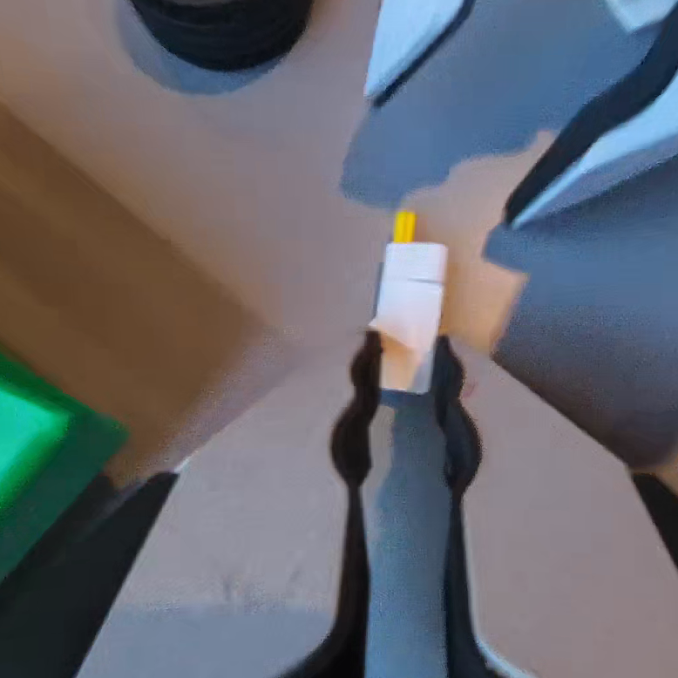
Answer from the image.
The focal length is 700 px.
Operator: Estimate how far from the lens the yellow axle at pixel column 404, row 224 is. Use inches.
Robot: The depth is 6.3 in.
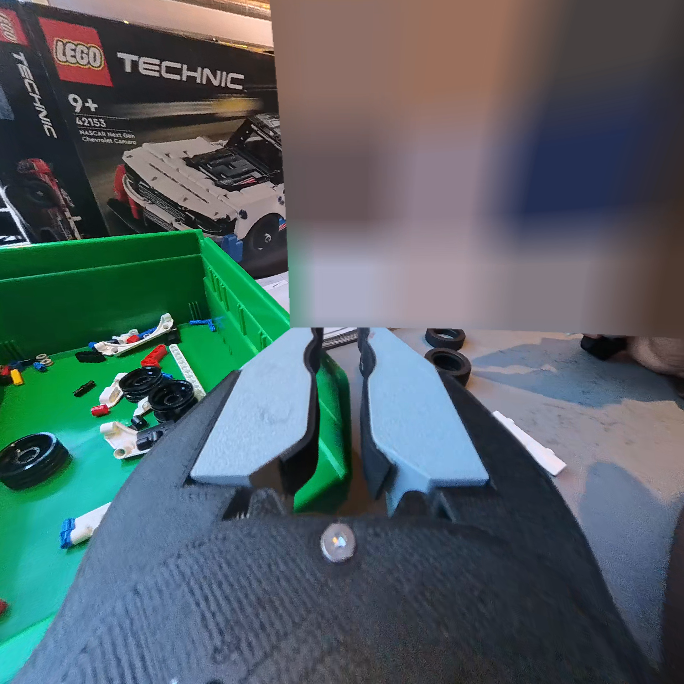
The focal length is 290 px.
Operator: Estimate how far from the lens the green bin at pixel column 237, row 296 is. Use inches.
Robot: The depth is 9.0 in.
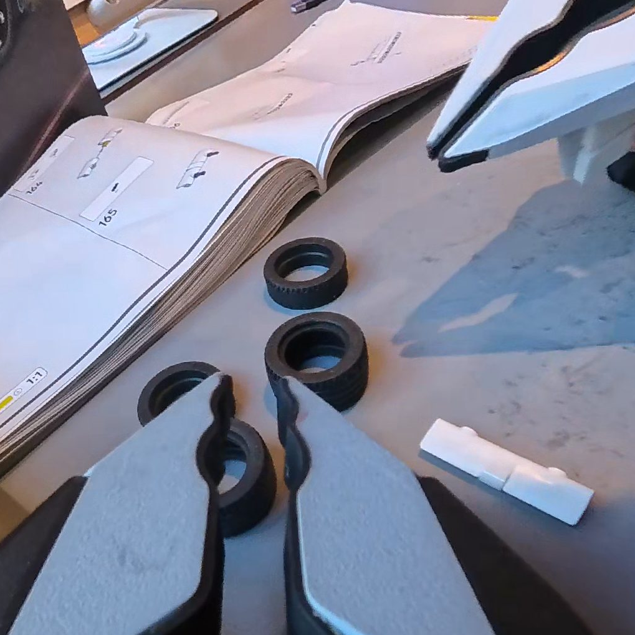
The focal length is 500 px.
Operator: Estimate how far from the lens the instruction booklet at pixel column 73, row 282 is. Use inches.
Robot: The depth is 10.9 in.
